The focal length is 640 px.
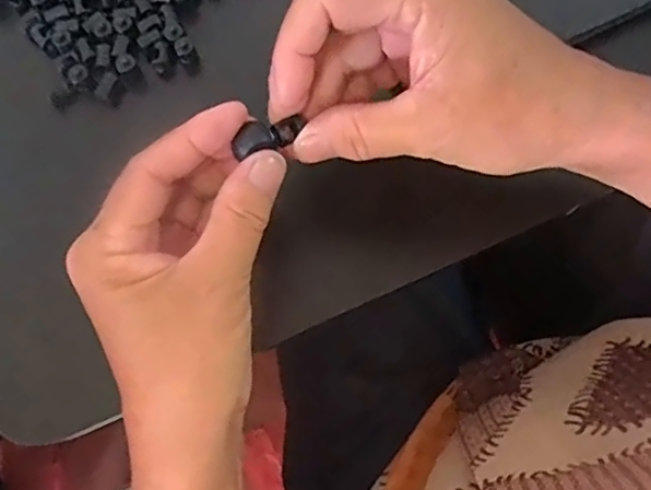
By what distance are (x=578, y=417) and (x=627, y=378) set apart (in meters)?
0.04

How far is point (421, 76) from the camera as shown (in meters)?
0.23

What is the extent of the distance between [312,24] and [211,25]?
159 mm

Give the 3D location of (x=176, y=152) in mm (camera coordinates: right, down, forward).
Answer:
(-55, -34, 236)

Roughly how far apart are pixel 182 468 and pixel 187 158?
0.367 ft

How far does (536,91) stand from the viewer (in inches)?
8.68

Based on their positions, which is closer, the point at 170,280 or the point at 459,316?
the point at 170,280

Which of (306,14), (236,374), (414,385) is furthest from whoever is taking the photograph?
(414,385)

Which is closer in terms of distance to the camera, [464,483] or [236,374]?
[236,374]

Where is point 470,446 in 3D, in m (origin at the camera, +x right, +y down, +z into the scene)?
(0.073, 0.101, 0.319)

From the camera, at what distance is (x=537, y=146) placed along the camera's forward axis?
0.750 feet

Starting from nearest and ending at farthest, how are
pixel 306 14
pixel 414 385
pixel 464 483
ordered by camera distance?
1. pixel 306 14
2. pixel 464 483
3. pixel 414 385

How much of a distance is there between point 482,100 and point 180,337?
134mm

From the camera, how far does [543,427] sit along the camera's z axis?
317 mm

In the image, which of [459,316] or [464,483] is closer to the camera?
[464,483]

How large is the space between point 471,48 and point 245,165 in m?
0.09

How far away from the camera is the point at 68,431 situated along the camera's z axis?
31.4 centimetres

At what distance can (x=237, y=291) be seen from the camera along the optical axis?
0.24 meters

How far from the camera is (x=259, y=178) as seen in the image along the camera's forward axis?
0.797 ft

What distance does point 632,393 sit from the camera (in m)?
0.31

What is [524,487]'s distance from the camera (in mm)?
269

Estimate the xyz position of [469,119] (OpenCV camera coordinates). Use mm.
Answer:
(50, -44, 224)

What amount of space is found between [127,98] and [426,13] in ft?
0.62
